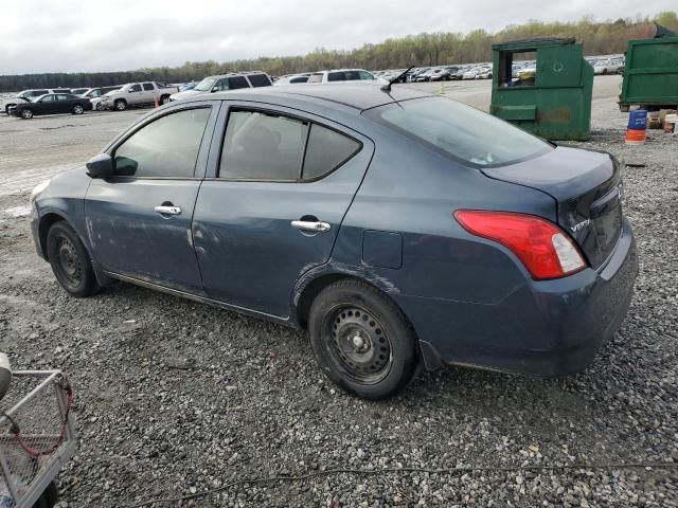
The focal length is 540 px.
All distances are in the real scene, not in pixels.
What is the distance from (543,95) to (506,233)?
1016 cm

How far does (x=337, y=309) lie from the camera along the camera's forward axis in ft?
9.58

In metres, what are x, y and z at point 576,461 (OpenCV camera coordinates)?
(1.09, 0.96, 2.47)

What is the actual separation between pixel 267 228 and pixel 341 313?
2.09 feet

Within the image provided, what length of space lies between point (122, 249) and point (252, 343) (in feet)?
3.93

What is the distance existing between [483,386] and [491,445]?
489 millimetres

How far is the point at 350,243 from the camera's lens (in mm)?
2684

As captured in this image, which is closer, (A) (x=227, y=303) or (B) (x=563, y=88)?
(A) (x=227, y=303)

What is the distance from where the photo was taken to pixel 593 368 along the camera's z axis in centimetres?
314

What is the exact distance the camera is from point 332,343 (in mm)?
3031

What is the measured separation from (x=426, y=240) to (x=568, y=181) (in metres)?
0.72

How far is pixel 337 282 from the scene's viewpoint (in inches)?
112

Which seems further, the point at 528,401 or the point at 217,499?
the point at 528,401

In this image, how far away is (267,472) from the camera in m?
2.55

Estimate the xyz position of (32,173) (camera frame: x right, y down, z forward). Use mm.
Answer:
(-6867, -1815, 12023)

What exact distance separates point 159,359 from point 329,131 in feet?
6.34

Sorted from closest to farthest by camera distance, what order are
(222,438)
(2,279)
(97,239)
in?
(222,438), (97,239), (2,279)

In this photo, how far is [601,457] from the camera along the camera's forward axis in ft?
8.14

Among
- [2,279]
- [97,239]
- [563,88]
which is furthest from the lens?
[563,88]

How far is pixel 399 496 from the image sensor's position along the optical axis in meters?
2.35

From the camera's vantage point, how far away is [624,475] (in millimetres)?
2363

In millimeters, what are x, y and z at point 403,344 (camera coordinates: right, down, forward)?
(322, 455, 2699)

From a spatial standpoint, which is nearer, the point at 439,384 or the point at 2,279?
the point at 439,384
